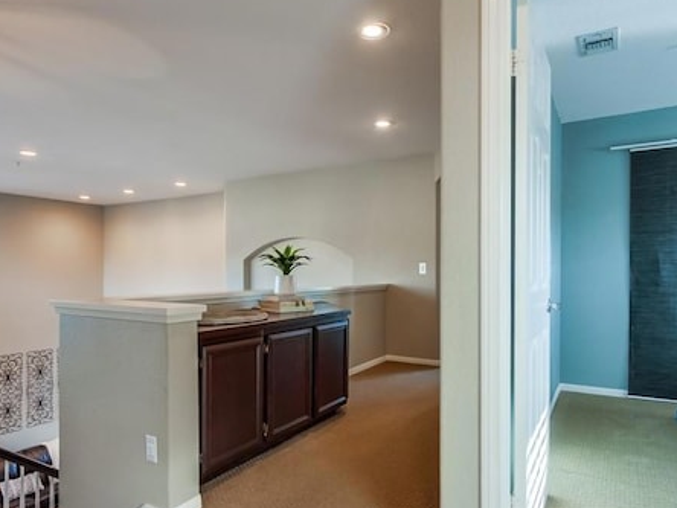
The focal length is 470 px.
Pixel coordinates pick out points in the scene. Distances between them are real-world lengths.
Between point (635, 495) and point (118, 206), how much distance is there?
930 centimetres

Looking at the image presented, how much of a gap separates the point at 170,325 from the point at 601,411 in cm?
338

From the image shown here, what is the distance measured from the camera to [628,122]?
417cm

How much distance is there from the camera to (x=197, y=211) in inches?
321

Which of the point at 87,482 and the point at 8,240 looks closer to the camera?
the point at 87,482

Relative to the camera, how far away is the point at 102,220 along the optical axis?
370 inches

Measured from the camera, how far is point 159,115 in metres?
3.93

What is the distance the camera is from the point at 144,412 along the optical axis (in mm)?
2213

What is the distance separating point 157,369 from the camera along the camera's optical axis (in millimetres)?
2153

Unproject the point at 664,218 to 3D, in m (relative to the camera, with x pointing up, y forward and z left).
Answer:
(0.29, 3.97, -2.74)

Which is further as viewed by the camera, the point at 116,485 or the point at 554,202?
the point at 554,202

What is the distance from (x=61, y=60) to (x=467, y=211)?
268cm

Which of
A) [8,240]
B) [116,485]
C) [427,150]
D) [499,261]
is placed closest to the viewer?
[499,261]

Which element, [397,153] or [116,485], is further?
[397,153]

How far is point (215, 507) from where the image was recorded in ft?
7.21

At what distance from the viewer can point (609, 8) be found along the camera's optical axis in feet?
8.21

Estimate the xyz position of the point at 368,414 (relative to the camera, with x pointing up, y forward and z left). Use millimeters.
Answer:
(-1251, 3576, -232)

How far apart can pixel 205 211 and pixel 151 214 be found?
4.44ft

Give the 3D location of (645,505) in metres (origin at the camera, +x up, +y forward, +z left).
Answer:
(-1.22, 2.20, -1.49)

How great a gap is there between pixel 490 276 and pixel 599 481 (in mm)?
1741

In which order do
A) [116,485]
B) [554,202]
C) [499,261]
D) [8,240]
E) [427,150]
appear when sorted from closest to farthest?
[499,261] → [116,485] → [554,202] → [427,150] → [8,240]

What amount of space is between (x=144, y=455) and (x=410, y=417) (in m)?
1.99

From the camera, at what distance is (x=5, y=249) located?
25.7 feet
